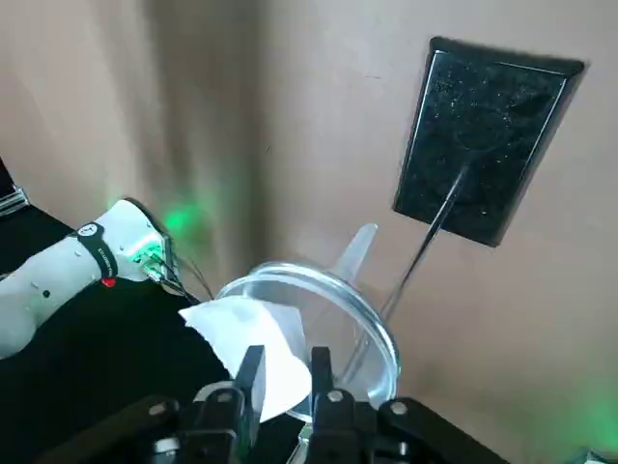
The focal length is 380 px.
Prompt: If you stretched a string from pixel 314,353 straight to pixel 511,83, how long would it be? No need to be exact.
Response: Close to 33cm.

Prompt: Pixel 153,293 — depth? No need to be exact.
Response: Somewhere near 96cm.

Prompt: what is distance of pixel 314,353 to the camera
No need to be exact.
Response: 14cm from the camera.

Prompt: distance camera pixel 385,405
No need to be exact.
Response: About 10cm.

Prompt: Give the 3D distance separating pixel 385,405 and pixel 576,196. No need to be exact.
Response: Roughly 38cm in a straight line.

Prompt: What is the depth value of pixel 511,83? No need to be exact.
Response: Somewhere near 34cm.

